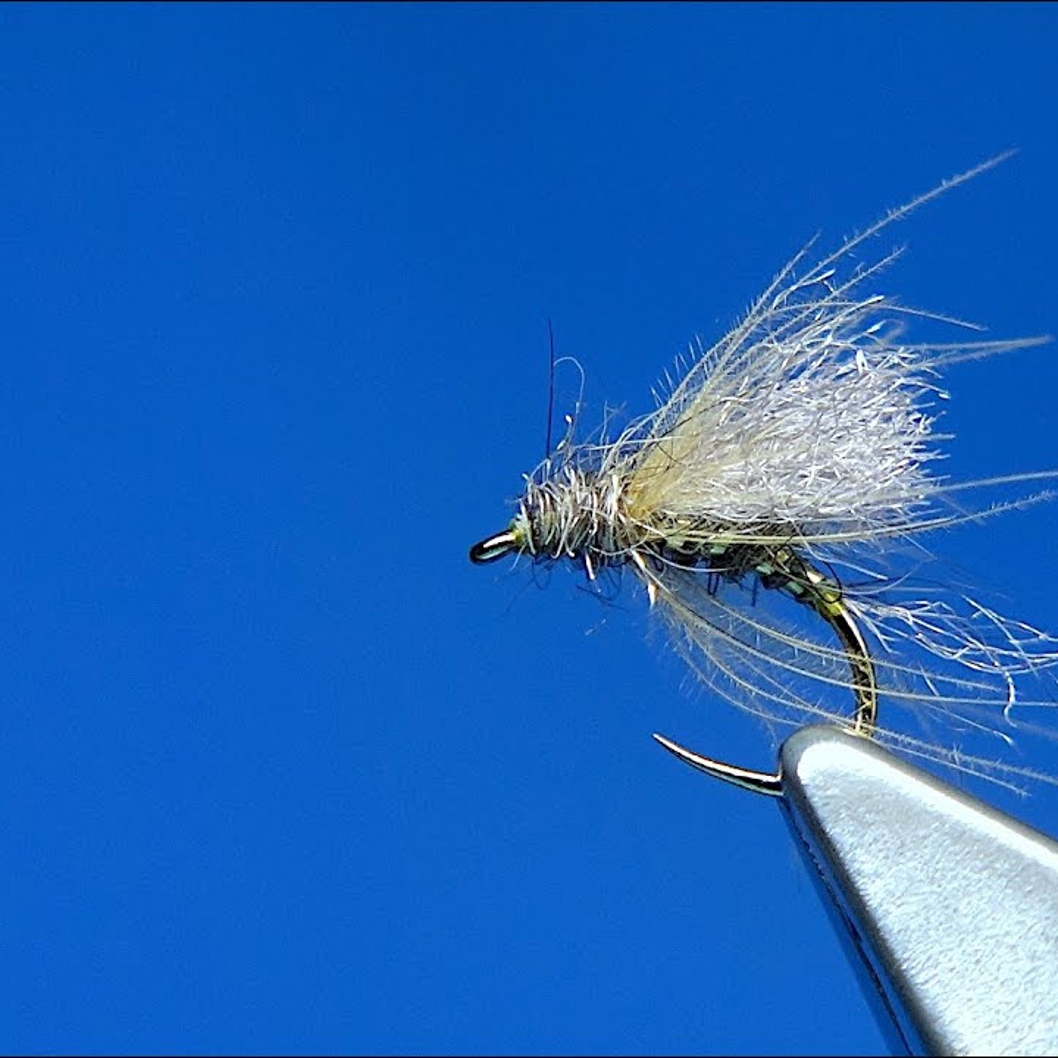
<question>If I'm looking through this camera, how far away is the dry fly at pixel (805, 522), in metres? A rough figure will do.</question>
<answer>Around 0.06 metres</answer>
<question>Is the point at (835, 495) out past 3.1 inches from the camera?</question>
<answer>No</answer>
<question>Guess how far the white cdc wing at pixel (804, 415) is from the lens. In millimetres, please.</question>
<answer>Around 56 millimetres</answer>
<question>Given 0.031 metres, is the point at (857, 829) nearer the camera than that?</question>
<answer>No</answer>
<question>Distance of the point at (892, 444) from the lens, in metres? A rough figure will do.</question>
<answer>Around 0.06 metres</answer>
